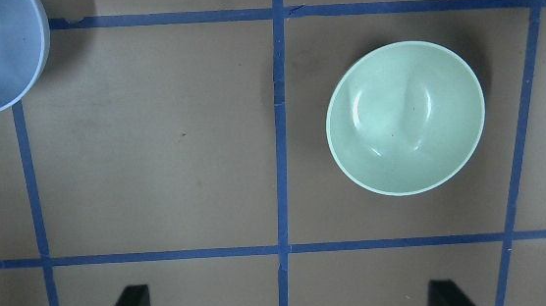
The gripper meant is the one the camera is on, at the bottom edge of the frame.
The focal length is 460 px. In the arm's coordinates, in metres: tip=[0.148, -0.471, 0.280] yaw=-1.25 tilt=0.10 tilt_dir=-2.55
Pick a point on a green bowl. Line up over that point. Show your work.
Green bowl: pixel (406, 111)
Spot straight below the gripper: (257, 128)
Gap right in the image ≈ 0.142 m
Gap up in the image ≈ 0.014 m
Image right, in the arm's axes = (cos(yaw), sin(yaw)) = (cos(-1.25), sin(-1.25)) = (0.315, -0.949)
Image up, in the arm's axes = (-sin(yaw), cos(yaw)) = (0.949, 0.315)
Move = gap right × image right + gap up × image up = 0.142 × (0.315, -0.949) + 0.014 × (0.949, 0.315) = (0.058, -0.130) m
Target = tip + move = (0.148, -0.471) + (0.058, -0.130) = (0.206, -0.601) m
Distance to move = √(0.058² + (-0.130)²) = 0.142 m
Lined up before moving (within 0.02 m)? 0.142 ≥ 0.02, so no
